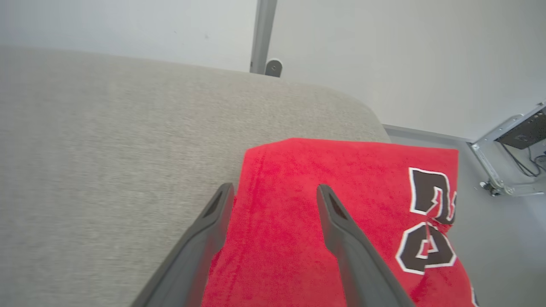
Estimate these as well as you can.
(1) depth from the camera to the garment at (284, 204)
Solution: 183 mm.
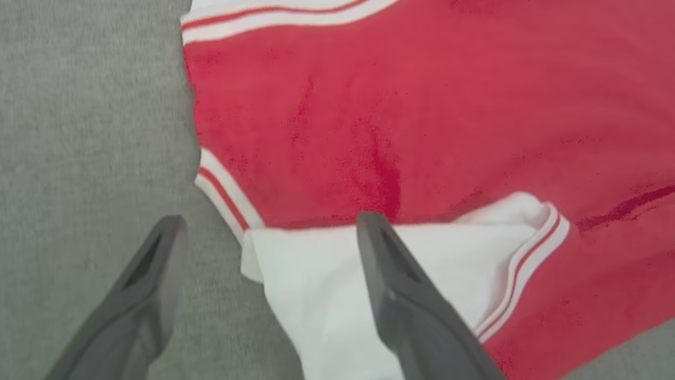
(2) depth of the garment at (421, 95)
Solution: 238 mm.
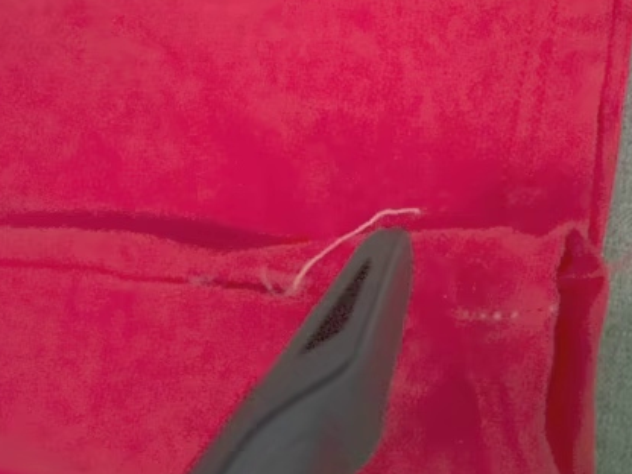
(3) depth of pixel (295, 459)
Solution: 78 mm.
